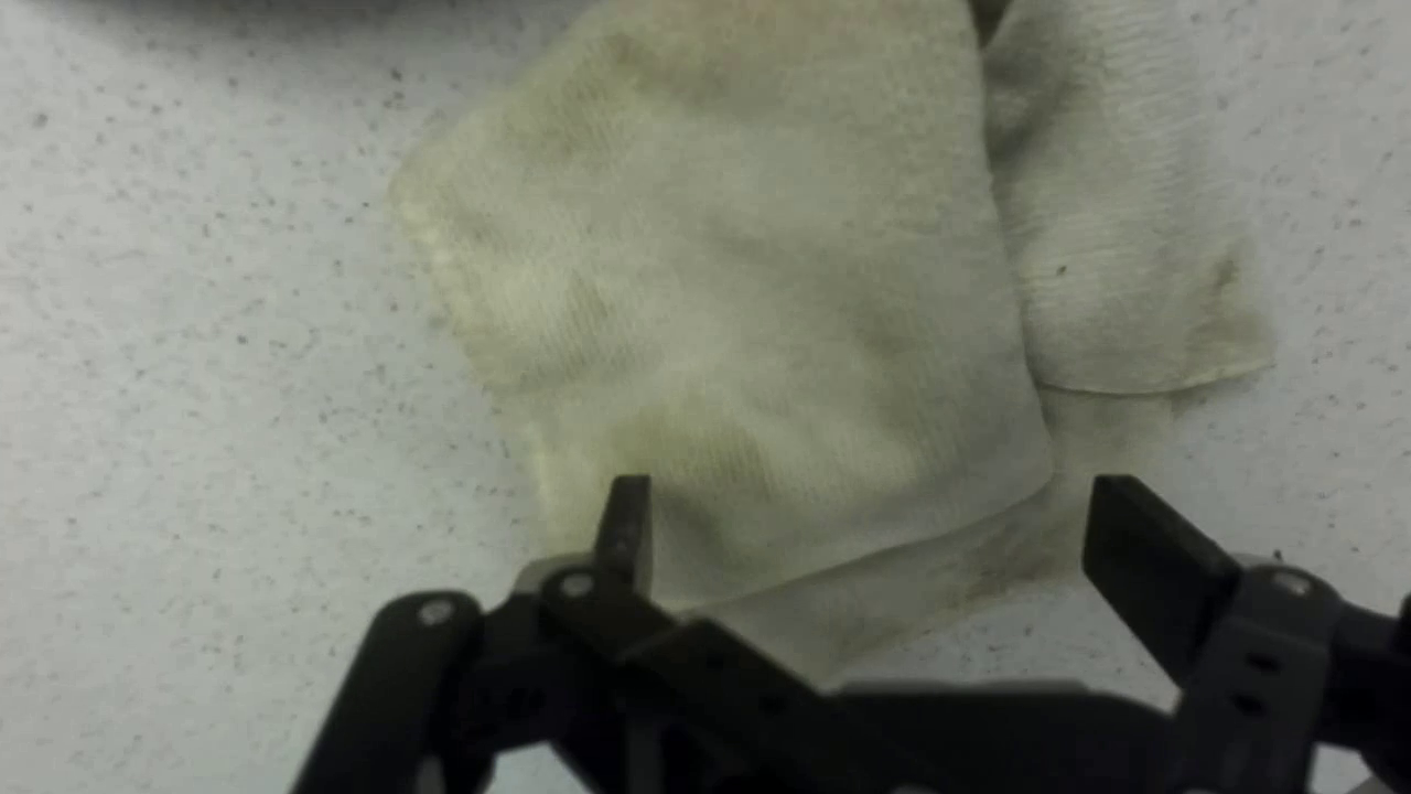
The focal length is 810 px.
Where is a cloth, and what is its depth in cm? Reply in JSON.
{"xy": [810, 227], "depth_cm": 14.1}
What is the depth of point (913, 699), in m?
0.094
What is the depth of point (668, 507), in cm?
17.7
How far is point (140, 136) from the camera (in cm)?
16.4
